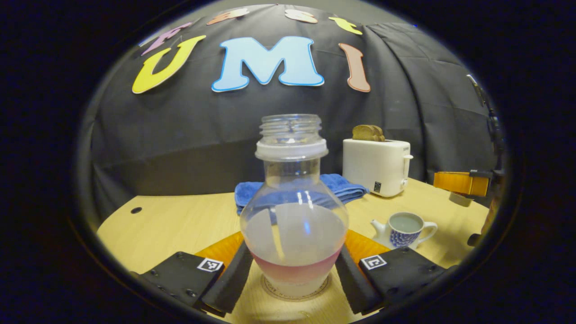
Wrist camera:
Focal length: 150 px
estimated 3D distance, the worktop @ (180, 222) to point (314, 75): 65.4 centimeters
the worktop @ (180, 222) depth (from camera): 26.8 centimeters
depth to point (292, 123): 7.2 centimeters
